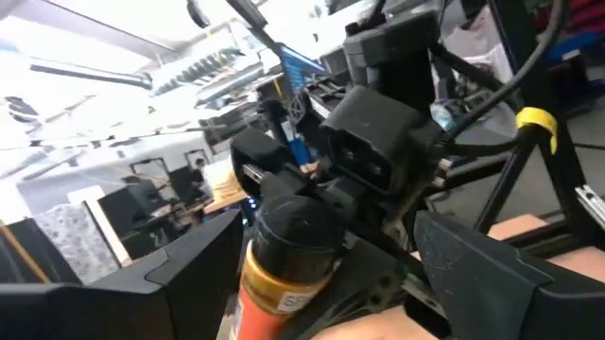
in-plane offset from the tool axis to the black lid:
1.4 cm left, 1.9 cm down.
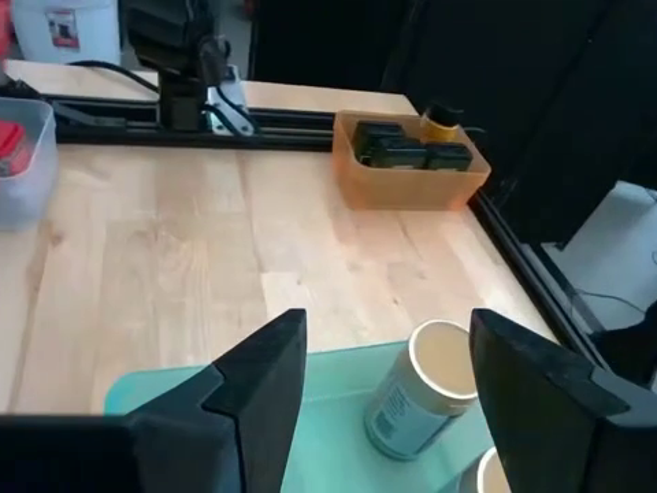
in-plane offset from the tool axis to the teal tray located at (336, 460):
1.9 cm left, 21.1 cm down.
